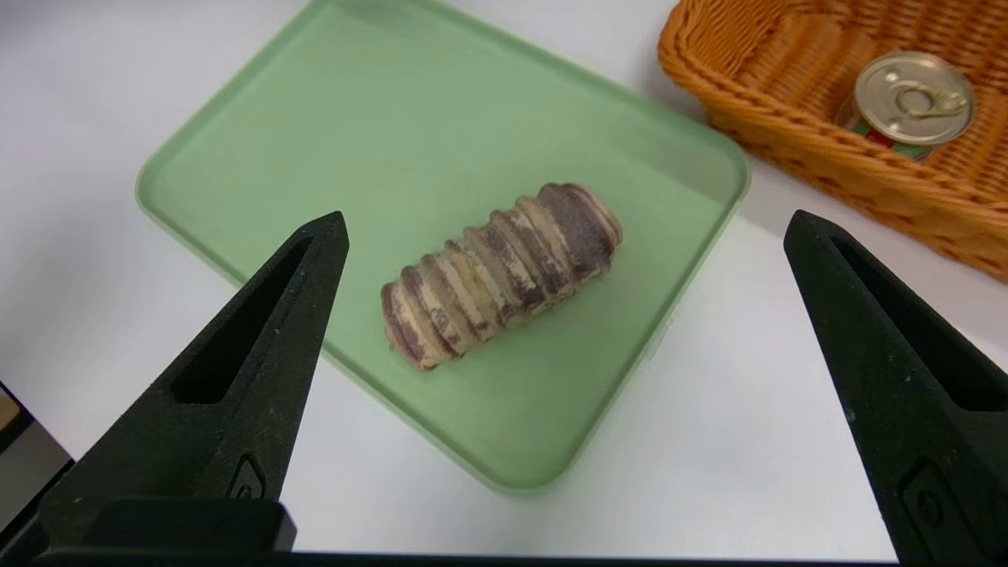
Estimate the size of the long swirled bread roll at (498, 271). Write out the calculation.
Actual size ≈ 15.0 cm
Opposite edges: (386, 333), (610, 211)
Size in pixels = √((610 - 386)² + (333 - 211)²) = 255 px
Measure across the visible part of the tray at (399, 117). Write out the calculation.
Actual size ≈ 26.8 cm
Opposite edges: (327, 353), (558, 59)
Size in pixels = √((558 - 327)² + (353 - 59)²) = 374 px
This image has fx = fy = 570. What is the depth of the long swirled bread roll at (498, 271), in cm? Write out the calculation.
Depth = focal length · actual size / size in pixels = 570 · 15.0 / 255 = 33.5 cm
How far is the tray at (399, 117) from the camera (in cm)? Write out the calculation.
Depth = focal length · actual size / size in pixels = 570 · 26.8 / 374 = 40.8 cm
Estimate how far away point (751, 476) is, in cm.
31.0
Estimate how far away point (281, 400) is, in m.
0.086
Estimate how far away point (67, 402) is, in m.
0.371
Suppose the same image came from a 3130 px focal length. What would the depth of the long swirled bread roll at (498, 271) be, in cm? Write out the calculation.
Depth = focal length · actual size / size in pixels = 3130 · 15.0 / 255 = 184.1 cm
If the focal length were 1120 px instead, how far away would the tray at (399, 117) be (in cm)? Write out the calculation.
Depth = focal length · actual size / size in pixels = 1120 · 26.8 / 374 = 80.3 cm
